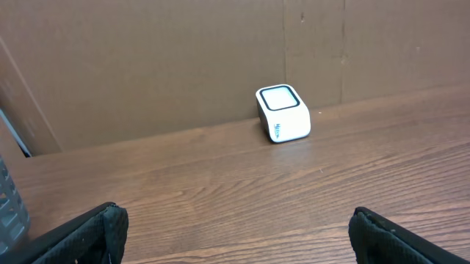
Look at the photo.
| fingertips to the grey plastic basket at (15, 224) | 36.9 cm |
